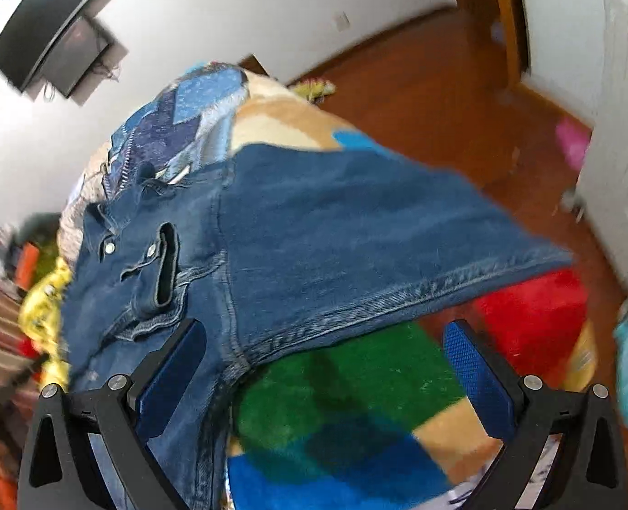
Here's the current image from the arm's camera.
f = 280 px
Is the spot at (281,353) less than 4.1 inches from the camera?
A) No B) Yes
-> A)
Estimate the camera's range to the spot at (253,158).
A) 17.8 inches B) 4.9 inches C) 2.6 inches D) 9.3 inches
-> D)
What's the camera's distance to the spot at (116,87)?
A) 39.5 inches B) 25.3 inches
-> A)
Give the 3D distance separating the spot at (120,242) and the spot at (178,274).
A) 14.0 inches B) 7.5 inches
-> B)
What's the as-the-crow-flies distance from the spot at (159,56) to the spot at (253,158)?
A) 54.6 inches B) 5.8 inches C) 25.8 inches D) 12.2 inches
-> A)
